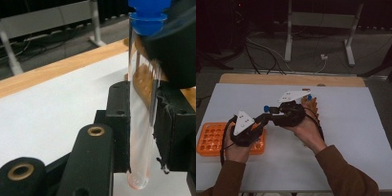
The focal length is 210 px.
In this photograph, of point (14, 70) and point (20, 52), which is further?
point (20, 52)

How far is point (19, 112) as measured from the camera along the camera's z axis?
0.359 meters

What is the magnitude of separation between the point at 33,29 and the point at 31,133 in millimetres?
1538

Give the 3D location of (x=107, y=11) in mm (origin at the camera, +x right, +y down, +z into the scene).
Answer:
(116, -1022, 2411)

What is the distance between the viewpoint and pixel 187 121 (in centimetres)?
6.9

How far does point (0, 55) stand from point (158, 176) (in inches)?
79.87

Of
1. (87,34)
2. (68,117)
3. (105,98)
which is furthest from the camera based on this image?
(87,34)

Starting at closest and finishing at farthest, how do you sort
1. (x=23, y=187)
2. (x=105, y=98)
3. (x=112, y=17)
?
(x=23, y=187)
(x=105, y=98)
(x=112, y=17)

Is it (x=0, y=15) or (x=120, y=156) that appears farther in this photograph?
(x=0, y=15)

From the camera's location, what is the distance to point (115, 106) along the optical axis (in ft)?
0.265

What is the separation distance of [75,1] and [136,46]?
220.7cm

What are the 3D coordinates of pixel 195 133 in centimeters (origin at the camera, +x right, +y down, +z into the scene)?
(3.3, 1.2, 6.8)

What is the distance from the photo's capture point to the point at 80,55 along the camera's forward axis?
1.781ft

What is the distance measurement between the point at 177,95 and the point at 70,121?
26.0 cm

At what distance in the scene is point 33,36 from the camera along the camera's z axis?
2150 mm

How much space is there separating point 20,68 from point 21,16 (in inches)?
15.34

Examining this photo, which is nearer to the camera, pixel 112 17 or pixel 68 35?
pixel 68 35

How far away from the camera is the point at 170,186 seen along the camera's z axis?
22.9 cm

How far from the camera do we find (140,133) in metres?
0.089

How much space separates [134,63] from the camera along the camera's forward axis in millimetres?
74

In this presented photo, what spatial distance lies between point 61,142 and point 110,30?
7.082 ft

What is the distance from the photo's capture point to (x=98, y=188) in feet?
0.164

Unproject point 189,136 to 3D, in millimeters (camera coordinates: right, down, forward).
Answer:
(33, 14, 71)
